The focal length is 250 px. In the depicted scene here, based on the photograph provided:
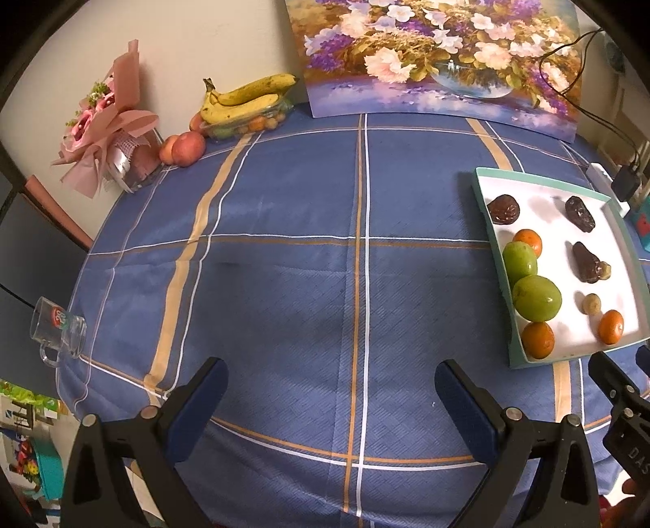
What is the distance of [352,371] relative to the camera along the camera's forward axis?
0.198m

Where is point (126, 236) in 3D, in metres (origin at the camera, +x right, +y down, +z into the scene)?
(-0.391, -0.095, 0.360)

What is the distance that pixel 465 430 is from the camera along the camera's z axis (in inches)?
2.83

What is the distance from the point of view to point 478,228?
0.766 ft

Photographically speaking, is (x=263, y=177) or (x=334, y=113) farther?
(x=334, y=113)

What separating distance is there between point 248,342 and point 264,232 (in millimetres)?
129

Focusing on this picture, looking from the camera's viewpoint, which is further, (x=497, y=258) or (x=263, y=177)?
(x=263, y=177)

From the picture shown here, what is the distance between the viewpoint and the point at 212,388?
8.6 centimetres

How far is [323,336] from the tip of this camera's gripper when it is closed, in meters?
0.086

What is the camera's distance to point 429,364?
0.188 m

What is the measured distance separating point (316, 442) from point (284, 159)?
0.363m

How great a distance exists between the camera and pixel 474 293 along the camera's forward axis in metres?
0.206

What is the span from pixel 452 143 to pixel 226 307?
0.379 m

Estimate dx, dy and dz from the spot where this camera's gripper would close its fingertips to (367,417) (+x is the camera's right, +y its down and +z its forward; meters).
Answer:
(0.031, 0.071, 0.048)

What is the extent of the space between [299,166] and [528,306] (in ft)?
1.049

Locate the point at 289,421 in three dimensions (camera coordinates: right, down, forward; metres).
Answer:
(-0.033, 0.115, 0.186)

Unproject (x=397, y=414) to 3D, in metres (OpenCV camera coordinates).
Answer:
(0.055, 0.103, 0.175)

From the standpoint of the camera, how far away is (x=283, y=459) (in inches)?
6.71

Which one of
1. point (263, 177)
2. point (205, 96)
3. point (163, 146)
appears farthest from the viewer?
point (163, 146)

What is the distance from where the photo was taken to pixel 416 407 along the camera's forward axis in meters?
0.175

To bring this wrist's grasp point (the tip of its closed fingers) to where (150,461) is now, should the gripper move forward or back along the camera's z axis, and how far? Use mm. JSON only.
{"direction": "back", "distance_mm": 90}

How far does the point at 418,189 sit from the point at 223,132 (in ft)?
1.293

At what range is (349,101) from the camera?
356 mm

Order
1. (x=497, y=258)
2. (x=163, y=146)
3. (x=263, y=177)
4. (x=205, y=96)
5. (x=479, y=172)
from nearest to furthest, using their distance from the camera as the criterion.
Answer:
(x=497, y=258)
(x=479, y=172)
(x=263, y=177)
(x=205, y=96)
(x=163, y=146)

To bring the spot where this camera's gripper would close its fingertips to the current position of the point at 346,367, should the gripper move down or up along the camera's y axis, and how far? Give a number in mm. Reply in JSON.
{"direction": "down", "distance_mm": 34}

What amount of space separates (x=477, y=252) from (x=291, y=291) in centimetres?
19.5
